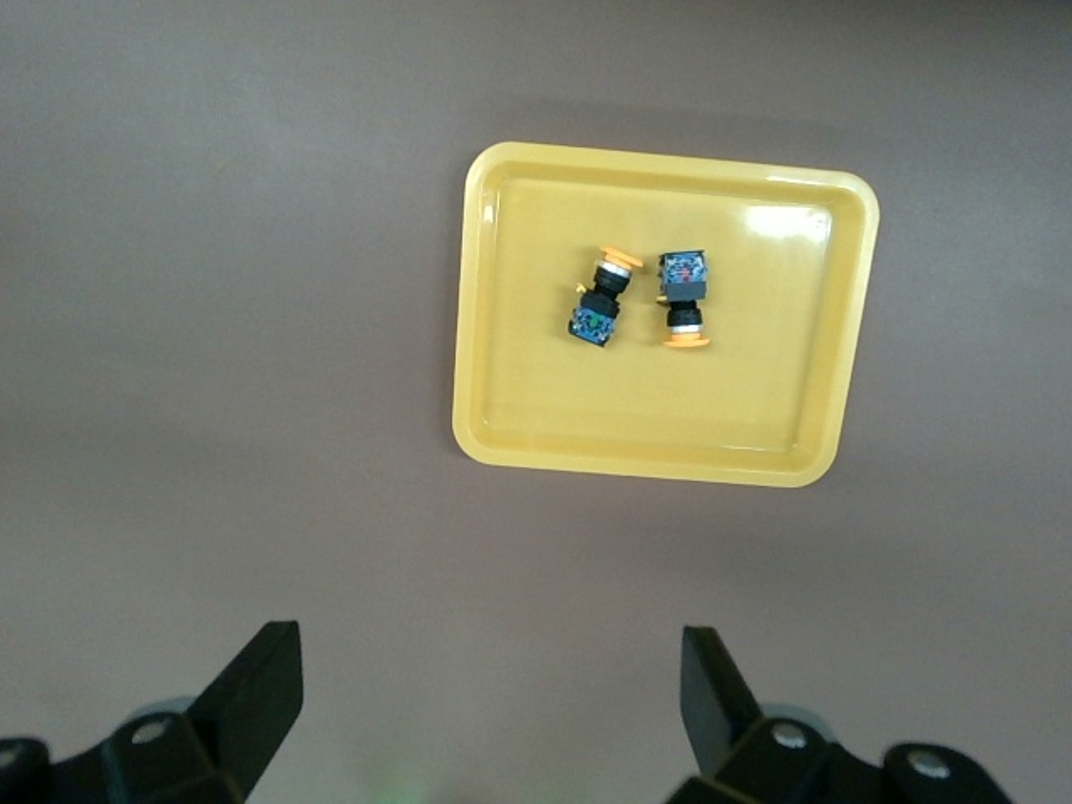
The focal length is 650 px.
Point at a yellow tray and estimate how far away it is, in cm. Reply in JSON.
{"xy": [505, 335], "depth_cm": 56.5}
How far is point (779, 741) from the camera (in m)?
0.10
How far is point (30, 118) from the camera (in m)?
0.53
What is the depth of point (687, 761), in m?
0.65
